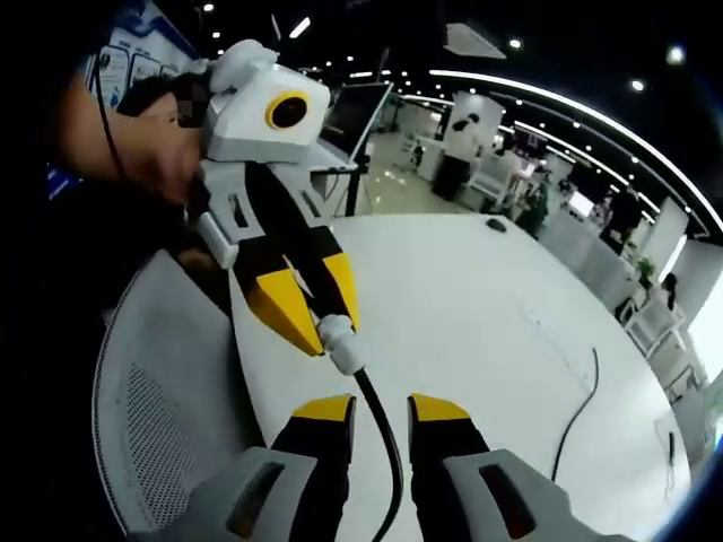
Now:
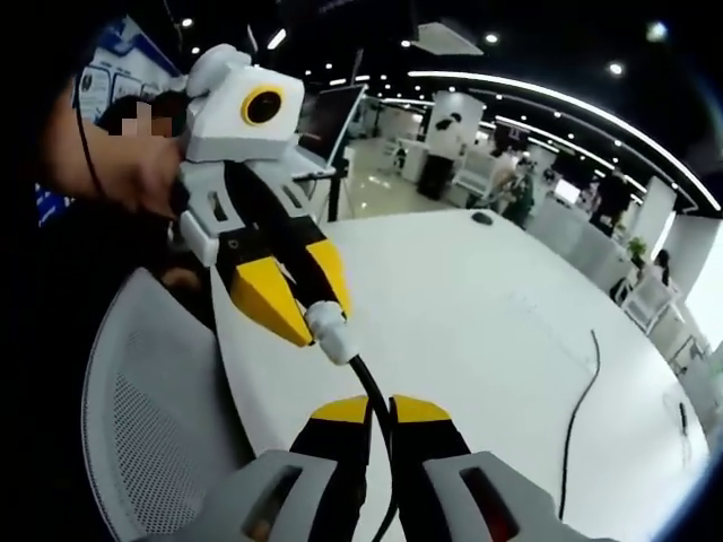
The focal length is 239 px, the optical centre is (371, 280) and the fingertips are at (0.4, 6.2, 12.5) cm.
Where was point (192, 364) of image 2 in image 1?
[205, 347]
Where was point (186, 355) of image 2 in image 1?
[200, 337]
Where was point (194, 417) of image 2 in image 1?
[207, 401]
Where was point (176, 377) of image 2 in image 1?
[191, 361]
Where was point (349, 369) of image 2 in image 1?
[353, 380]
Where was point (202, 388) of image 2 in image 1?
[214, 373]
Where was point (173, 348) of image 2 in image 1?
[189, 332]
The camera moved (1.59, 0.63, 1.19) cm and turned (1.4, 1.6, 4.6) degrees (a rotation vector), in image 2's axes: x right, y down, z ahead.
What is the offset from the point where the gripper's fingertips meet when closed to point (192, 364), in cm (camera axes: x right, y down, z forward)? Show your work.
Match in image 1: (205, 347)
Lens distortion: too large to triangulate
Depth: about 23.2 cm
Right of the camera: about -23.3 cm
Down from the camera: about 10.9 cm
Offset = (right, down, depth) - fingertips = (-23.3, 10.9, 23.2) - (0.4, 6.2, 12.5) = (-23.7, 4.7, 10.7) cm
Between the fingers? no
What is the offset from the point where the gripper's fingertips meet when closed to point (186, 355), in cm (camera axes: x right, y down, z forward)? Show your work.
Match in image 1: (200, 337)
Lens distortion: too large to triangulate
Depth: about 23.0 cm
Right of the camera: about -24.0 cm
Down from the camera: about 9.7 cm
Offset = (right, down, depth) - fingertips = (-24.0, 9.7, 23.0) - (0.4, 6.2, 12.5) = (-24.4, 3.5, 10.5) cm
Between the fingers? no
